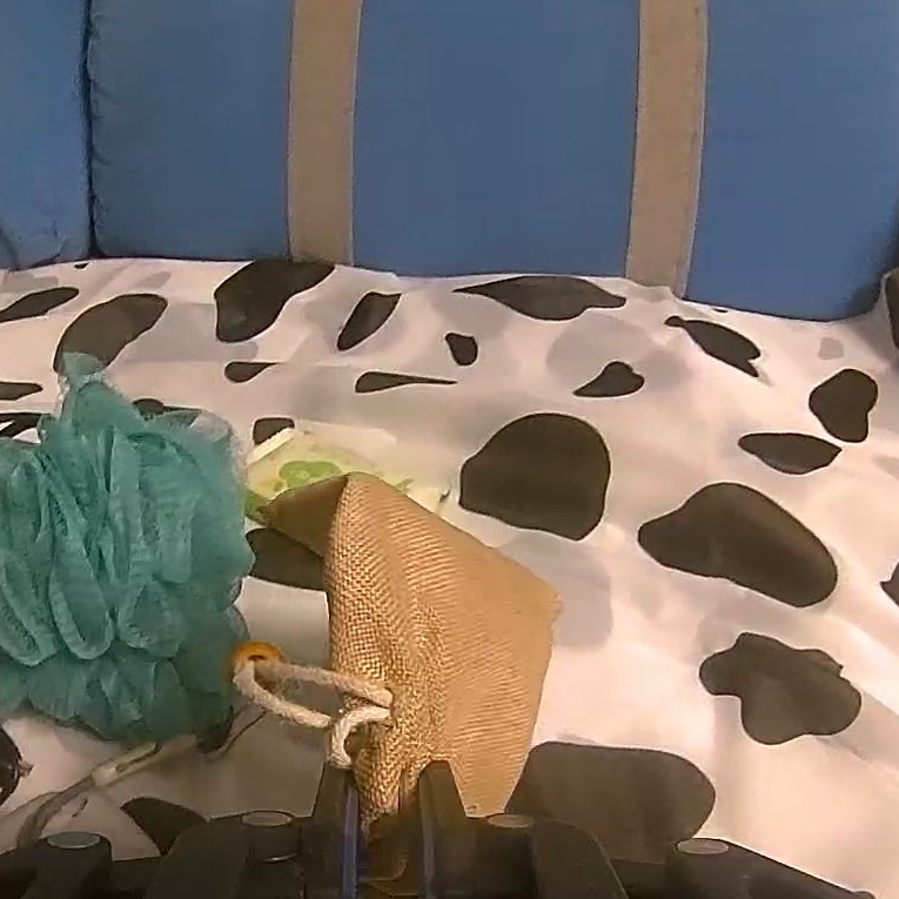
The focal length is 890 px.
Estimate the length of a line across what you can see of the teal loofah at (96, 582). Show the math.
Actual size ≈ 10.8 cm
Edge pixels: (72, 722), (129, 403)
Size in the image = √((129 - 72)² + (722 - 403)²) = 324 px
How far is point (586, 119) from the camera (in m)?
0.480
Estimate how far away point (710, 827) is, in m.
0.269
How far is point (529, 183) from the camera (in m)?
0.509
